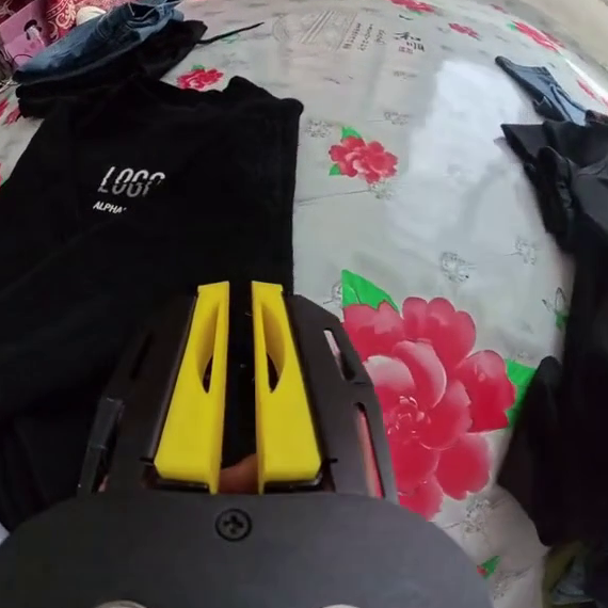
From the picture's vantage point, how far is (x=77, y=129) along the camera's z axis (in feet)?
1.129

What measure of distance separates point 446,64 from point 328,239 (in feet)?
1.813

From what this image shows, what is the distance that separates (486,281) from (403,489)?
0.763 ft

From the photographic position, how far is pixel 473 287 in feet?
1.035

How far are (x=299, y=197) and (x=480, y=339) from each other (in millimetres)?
253

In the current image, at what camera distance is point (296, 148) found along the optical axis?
0.347 meters

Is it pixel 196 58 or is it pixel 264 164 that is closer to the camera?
pixel 264 164

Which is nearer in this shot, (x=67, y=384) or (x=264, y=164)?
(x=67, y=384)

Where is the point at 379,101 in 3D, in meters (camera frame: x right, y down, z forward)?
(0.139, -0.317, 0.421)

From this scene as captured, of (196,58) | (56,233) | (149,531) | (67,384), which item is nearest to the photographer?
(149,531)

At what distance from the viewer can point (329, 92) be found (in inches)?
16.68

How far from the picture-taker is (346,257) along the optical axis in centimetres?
31.7

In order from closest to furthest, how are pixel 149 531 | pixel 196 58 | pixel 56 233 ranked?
pixel 149 531
pixel 56 233
pixel 196 58

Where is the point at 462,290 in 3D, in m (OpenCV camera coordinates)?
(0.175, -0.013, 0.313)

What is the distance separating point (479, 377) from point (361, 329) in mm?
136

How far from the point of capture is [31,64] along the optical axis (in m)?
0.329

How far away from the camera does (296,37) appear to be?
1.658ft

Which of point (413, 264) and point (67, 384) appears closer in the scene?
point (67, 384)

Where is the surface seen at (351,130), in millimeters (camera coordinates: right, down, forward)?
(79, -242, 390)

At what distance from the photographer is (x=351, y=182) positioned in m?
0.354

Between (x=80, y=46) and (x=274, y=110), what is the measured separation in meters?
0.479

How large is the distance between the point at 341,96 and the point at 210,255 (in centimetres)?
35.5

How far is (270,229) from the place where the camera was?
0.297 m
